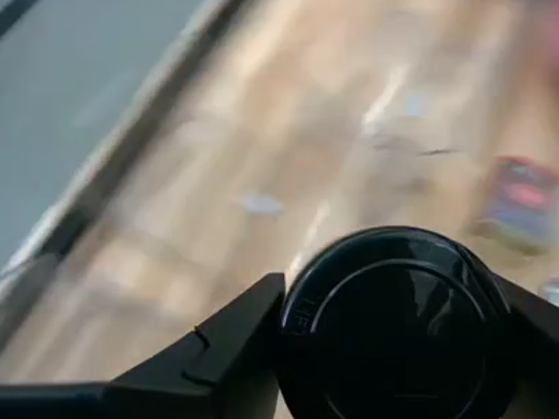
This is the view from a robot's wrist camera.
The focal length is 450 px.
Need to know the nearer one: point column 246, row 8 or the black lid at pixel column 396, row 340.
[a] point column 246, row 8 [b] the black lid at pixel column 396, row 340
b
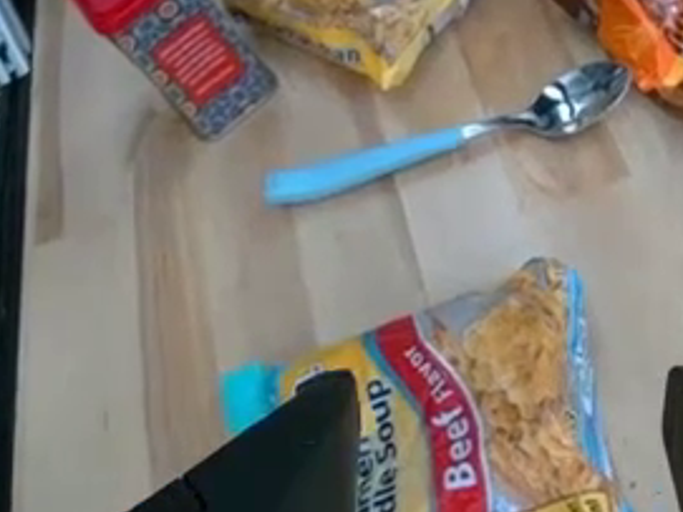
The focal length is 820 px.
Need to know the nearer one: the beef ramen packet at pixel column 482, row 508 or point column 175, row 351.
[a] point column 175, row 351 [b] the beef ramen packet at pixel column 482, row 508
b
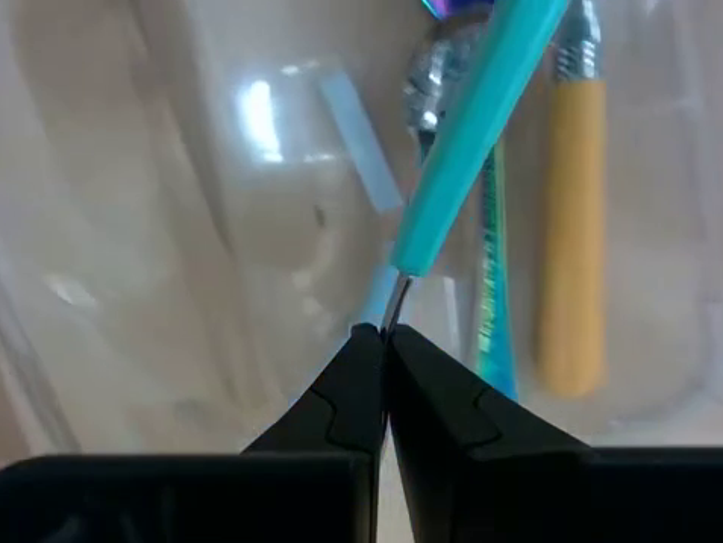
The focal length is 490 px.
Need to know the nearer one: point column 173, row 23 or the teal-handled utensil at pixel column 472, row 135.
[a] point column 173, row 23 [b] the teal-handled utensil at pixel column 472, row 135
b
